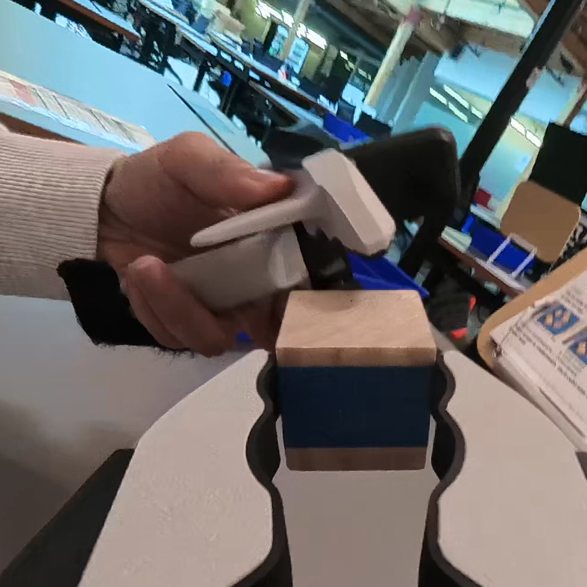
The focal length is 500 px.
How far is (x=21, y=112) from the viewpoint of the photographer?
797mm

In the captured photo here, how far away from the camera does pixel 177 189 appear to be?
0.236 meters

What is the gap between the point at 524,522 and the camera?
0.226ft

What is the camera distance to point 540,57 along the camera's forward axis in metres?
0.957

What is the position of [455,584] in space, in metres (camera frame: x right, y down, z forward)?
(0.022, 0.040, 0.061)

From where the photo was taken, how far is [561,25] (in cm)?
94.1

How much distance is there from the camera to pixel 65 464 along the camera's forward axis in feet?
0.960

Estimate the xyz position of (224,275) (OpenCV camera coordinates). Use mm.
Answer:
(-26, -4, 217)

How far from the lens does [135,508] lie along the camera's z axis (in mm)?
79

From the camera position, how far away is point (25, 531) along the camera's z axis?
0.807ft

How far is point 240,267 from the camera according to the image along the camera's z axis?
0.215 metres
